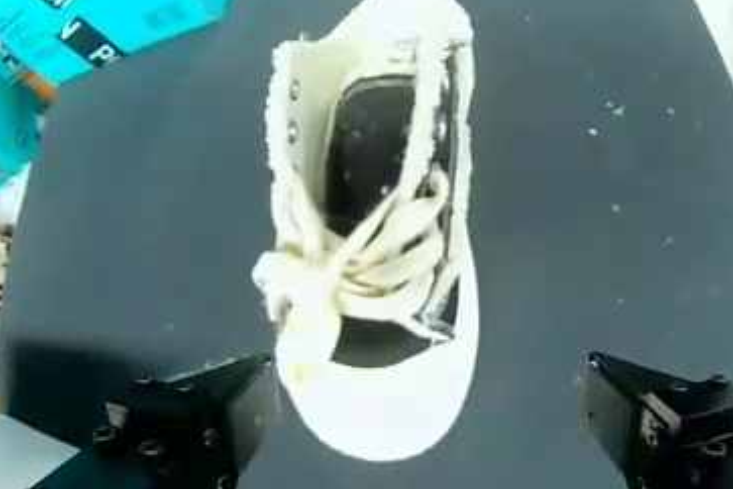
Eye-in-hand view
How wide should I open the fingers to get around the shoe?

3.0 inches

